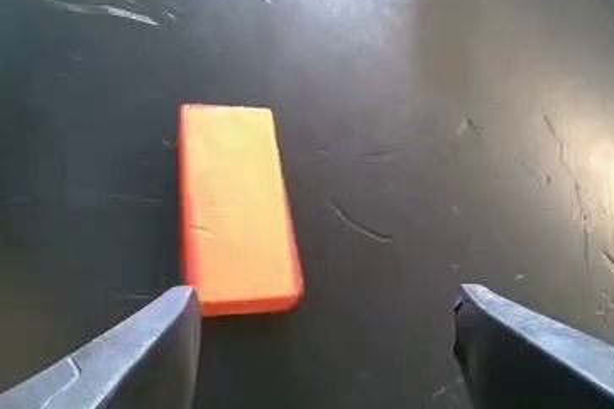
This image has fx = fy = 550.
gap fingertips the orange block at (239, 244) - 5 cm
